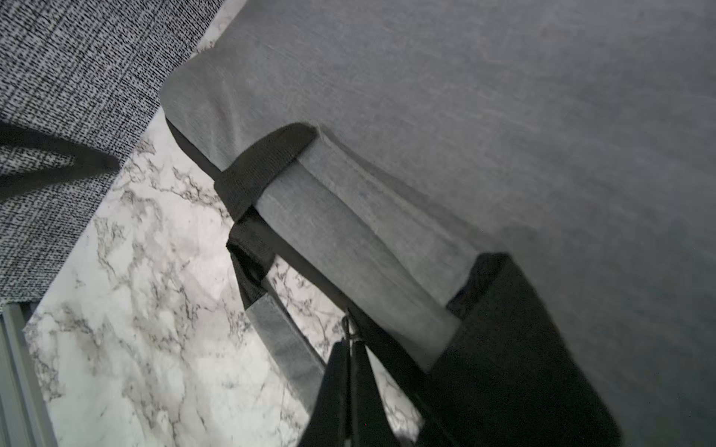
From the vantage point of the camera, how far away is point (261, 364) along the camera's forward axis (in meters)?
0.162

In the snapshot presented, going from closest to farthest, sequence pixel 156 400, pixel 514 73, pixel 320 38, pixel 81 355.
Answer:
pixel 514 73 → pixel 320 38 → pixel 156 400 → pixel 81 355

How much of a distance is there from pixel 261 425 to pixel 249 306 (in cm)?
6.6

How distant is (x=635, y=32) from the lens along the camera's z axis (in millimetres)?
97

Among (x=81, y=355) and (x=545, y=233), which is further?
(x=81, y=355)

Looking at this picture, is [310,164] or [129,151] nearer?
[310,164]

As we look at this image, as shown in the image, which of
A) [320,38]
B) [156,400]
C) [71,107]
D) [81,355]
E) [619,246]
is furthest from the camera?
[71,107]

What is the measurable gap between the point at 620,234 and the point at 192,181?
28.9cm

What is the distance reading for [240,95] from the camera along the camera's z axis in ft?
0.516

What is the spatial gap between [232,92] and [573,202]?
0.604 feet

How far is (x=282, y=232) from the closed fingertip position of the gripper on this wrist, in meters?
0.059

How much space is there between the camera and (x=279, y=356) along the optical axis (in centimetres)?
15.4

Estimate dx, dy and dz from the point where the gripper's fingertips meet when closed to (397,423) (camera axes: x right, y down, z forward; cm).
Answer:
(2.3, 4.6, 3.3)

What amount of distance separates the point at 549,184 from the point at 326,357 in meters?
0.137

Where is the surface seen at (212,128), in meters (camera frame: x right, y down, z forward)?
(-0.083, -0.052, 0.151)

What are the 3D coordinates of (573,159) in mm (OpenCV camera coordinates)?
(80, -20, 90)

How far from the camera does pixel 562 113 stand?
0.095 meters

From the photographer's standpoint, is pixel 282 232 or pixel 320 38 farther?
pixel 320 38

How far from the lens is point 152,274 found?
0.223 metres

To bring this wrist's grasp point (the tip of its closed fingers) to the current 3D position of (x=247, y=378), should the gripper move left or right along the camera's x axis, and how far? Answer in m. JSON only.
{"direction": "left", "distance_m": 0.068}

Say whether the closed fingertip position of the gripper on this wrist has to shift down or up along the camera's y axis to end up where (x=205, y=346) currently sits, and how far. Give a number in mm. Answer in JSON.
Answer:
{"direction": "down", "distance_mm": 34}

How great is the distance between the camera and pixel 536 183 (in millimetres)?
91

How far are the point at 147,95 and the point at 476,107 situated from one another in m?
0.377

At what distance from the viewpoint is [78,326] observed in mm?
241

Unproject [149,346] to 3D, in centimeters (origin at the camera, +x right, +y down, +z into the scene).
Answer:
(-16.2, 9.5, 20.1)

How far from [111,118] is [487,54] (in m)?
0.389

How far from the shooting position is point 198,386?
0.175m
